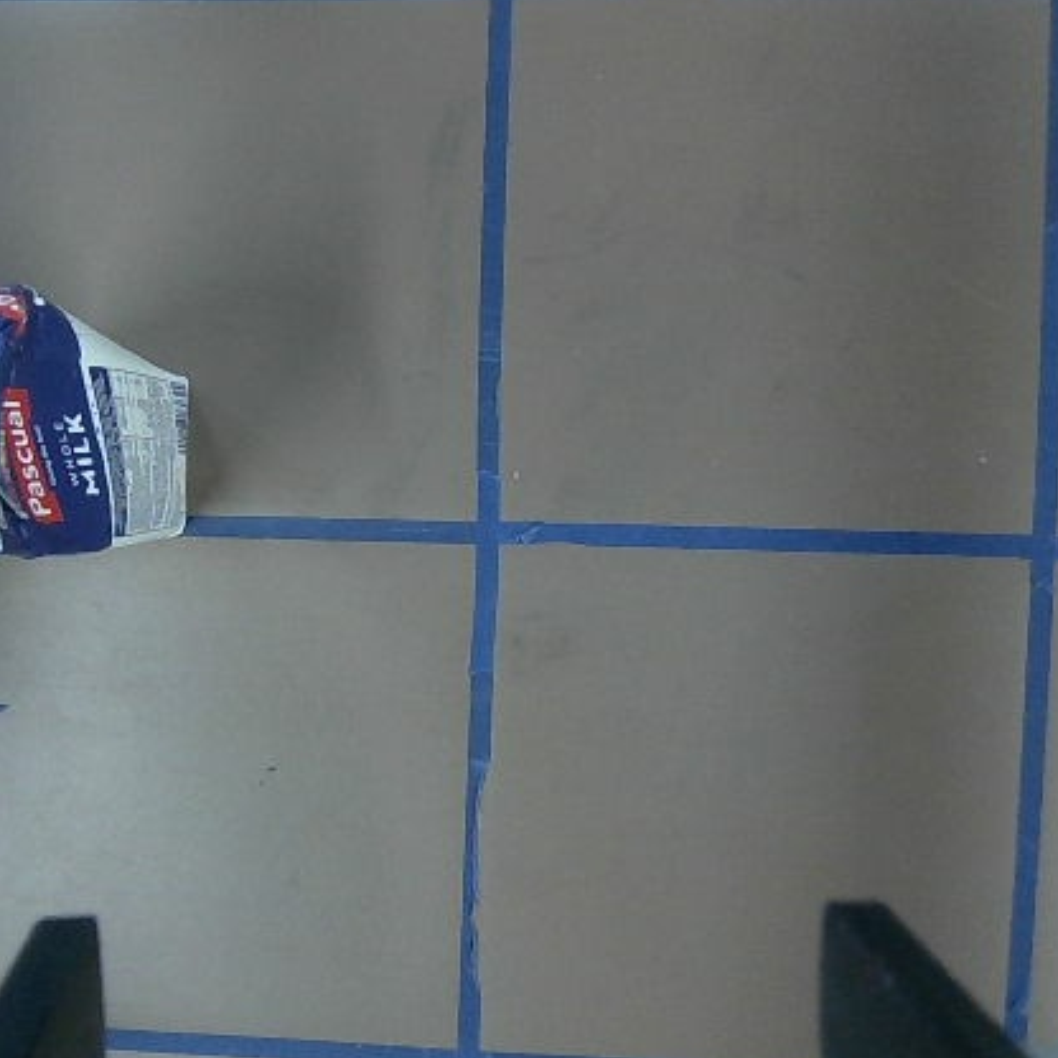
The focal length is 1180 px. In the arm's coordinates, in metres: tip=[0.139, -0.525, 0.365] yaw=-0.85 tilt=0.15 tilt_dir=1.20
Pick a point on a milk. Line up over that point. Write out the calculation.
Milk: pixel (3, 456)
Spot straight below the gripper: (457, 657)
Error right in the picture ≈ -0.134 m
Error up in the picture ≈ 0.082 m
Picture right, in the arm's axes = (cos(yaw), sin(yaw)) = (cos(-0.85), sin(-0.85)) = (0.660, -0.751)
Picture up, in the arm's axes = (-sin(yaw), cos(yaw)) = (0.751, 0.660)
Move = error right × picture right + error up × picture up = -0.134 × (0.660, -0.751) + 0.082 × (0.751, 0.660) = (-0.027, 0.155) m
New position = tip + move = (0.139, -0.525) + (-0.027, 0.155) = (0.112, -0.370) m
Distance to move = √((-0.027)² + 0.155²) = 0.157 m
Lined up already (within 0.02 m)? 0.157 ≥ 0.02, so no
